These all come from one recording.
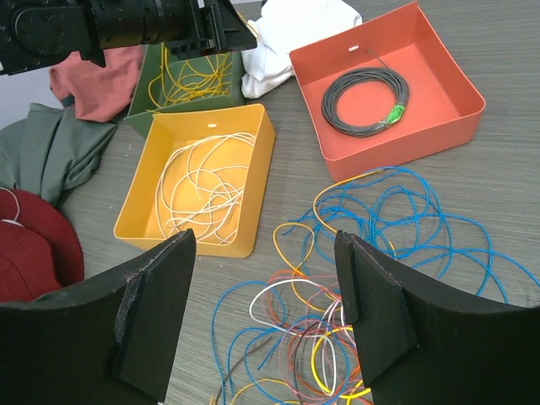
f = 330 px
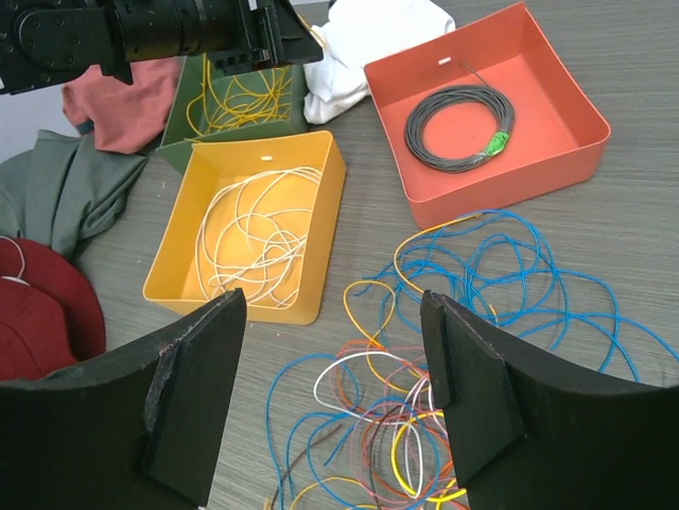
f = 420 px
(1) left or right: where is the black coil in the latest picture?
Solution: right
